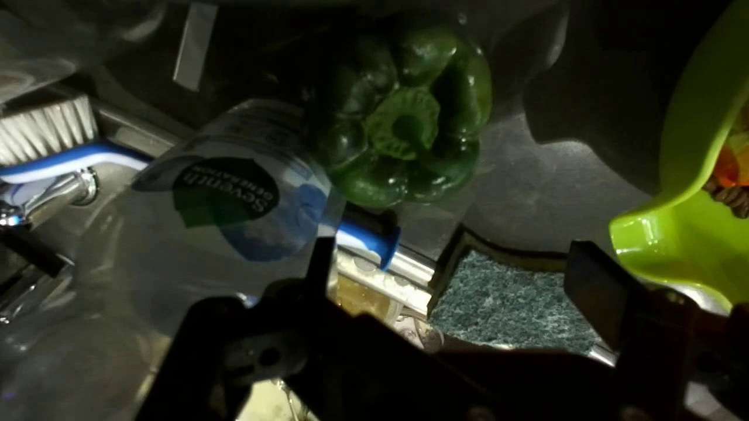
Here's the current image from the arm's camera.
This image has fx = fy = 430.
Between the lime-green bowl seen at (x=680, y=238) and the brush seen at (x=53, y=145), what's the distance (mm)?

roughly 322 mm

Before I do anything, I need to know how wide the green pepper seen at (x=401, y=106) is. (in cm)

I'd say 7.0 cm.

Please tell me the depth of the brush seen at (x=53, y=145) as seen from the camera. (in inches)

I'd estimate 9.5 in.

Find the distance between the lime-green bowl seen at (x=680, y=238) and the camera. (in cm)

18.7 cm, roughly.

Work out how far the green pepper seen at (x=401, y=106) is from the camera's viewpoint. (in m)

The green pepper seen at (x=401, y=106) sits about 0.166 m away.

